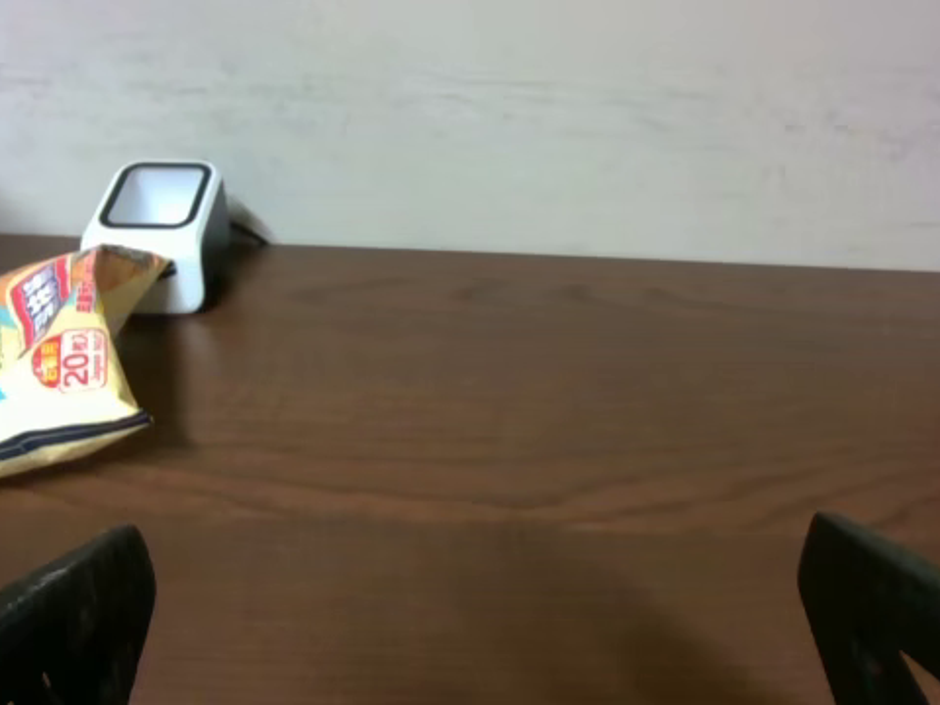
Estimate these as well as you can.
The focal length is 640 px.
Input: Does reaching the yellow snack bag at (44,404) mean moving the hand left or right?
Output: left
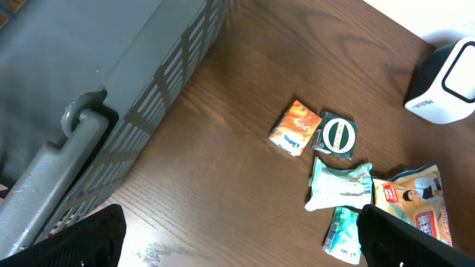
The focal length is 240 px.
Input: Does reaching the packet at (342,188) mean moving the hand left or right?
Output: right
